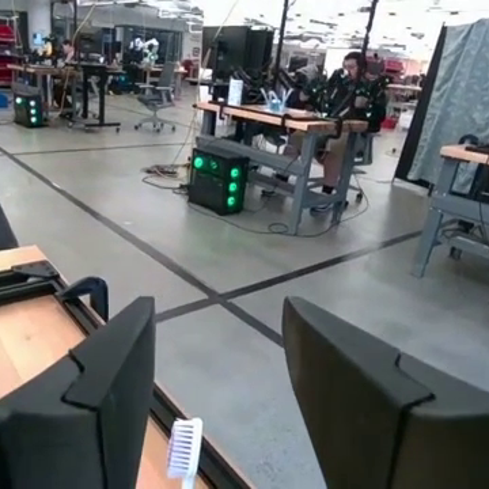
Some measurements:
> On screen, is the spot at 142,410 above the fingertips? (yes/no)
no
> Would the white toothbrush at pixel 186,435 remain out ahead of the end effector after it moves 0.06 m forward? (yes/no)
yes
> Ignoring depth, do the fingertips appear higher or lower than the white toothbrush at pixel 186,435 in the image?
higher
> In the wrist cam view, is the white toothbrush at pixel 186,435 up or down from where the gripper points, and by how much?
0.126 m down
